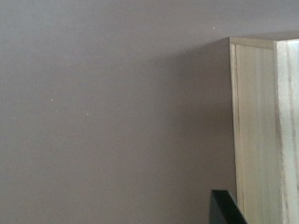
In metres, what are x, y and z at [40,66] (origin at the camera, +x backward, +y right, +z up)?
(-0.629, -0.191, 0.080)

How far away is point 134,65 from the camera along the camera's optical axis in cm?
63.3

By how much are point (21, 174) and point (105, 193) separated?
156mm

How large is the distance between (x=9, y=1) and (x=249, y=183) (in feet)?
1.63

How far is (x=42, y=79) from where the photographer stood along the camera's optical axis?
2.080 ft

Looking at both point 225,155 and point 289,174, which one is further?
point 225,155

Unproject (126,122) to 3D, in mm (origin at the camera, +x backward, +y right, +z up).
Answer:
(-654, -40, -17)

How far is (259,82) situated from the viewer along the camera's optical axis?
50.0 centimetres

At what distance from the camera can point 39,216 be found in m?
0.69

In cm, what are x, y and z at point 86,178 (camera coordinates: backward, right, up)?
(-67.5, -11.5, -11.9)

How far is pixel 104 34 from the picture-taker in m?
0.62

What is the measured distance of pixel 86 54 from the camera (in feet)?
2.06

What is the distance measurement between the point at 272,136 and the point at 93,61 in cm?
31.7

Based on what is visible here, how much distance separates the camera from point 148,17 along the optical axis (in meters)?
0.62

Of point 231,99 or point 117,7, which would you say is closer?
point 117,7

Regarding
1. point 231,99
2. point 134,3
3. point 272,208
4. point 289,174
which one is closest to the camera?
point 289,174

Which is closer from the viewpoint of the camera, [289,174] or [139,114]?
[289,174]

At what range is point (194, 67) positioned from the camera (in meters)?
0.64

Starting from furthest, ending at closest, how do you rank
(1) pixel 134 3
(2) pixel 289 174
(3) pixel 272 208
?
(1) pixel 134 3 > (3) pixel 272 208 > (2) pixel 289 174

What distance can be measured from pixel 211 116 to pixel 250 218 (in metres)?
0.17

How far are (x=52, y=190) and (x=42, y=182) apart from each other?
0.02 meters

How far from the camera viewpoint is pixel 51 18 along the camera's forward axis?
61.1 cm

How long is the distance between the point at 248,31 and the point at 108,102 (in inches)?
10.60
